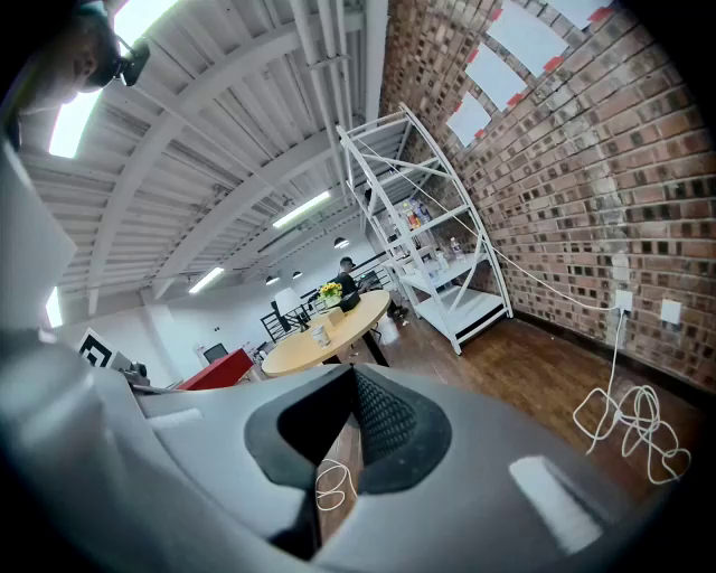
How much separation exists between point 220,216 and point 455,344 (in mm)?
3280

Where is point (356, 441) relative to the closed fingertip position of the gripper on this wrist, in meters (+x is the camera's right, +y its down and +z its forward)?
(0.004, 0.957, 0.743)

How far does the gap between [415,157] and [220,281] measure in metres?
5.758

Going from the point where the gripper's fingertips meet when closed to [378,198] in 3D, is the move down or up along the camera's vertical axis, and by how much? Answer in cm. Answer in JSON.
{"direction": "up", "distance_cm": 75.6}

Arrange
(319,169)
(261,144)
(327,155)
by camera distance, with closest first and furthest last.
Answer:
(261,144)
(327,155)
(319,169)

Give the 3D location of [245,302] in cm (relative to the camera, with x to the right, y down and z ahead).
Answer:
(-362.8, 62.3, 493.3)

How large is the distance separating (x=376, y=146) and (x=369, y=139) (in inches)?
6.56

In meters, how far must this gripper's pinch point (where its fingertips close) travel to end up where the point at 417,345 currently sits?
1.634

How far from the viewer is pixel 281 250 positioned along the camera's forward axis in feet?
15.607

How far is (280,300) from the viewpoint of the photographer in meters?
1.171

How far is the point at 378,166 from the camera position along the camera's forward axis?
5.159ft

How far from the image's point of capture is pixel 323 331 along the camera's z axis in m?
0.721

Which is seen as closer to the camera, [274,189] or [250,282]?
[274,189]

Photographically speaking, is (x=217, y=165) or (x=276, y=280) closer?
(x=217, y=165)

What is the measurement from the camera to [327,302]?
1278 mm

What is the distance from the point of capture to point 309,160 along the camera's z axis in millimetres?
1911

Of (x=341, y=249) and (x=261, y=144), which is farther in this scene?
(x=341, y=249)

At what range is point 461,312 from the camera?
130.9cm

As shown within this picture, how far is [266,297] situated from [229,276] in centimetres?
137.8

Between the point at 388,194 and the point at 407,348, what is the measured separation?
4.790ft

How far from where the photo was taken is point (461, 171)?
93.1 cm

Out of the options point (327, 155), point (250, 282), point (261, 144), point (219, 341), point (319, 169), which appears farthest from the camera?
point (250, 282)

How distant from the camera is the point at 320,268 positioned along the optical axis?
16.368 ft

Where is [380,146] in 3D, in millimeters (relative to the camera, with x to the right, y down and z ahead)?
(208, -1188, 1217)

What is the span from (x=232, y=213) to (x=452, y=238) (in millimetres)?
2789

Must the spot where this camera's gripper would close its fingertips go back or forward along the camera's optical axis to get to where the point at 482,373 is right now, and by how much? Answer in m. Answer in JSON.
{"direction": "forward", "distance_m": 0.740}

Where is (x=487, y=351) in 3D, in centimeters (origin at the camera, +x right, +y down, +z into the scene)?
(91.7, 48.1, 97.0)
